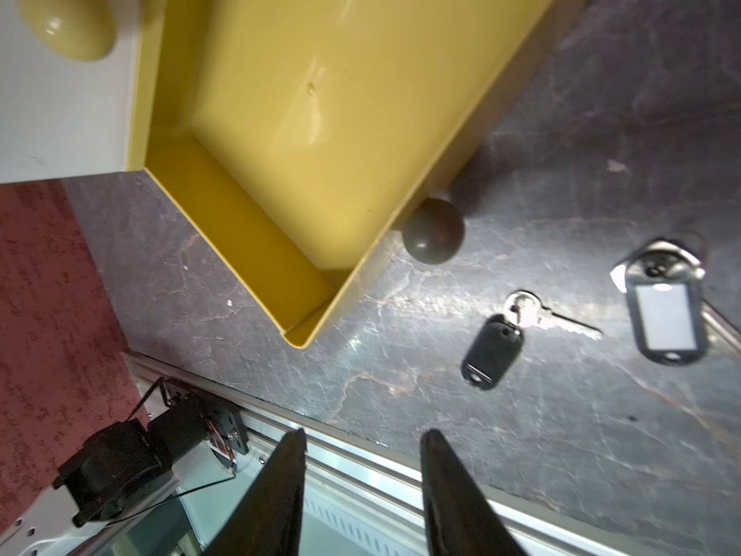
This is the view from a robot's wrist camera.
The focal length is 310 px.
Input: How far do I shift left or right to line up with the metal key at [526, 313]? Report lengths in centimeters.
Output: Right 8.6 cm.
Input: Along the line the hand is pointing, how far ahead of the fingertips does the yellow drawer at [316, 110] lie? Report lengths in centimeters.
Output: 15.0 cm.
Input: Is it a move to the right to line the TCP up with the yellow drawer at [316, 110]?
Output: No.
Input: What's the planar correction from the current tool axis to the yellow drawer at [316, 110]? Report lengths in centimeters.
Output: Left 2.8 cm, up 8.5 cm.
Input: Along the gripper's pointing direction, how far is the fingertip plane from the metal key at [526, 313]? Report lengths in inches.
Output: 2.9 in.
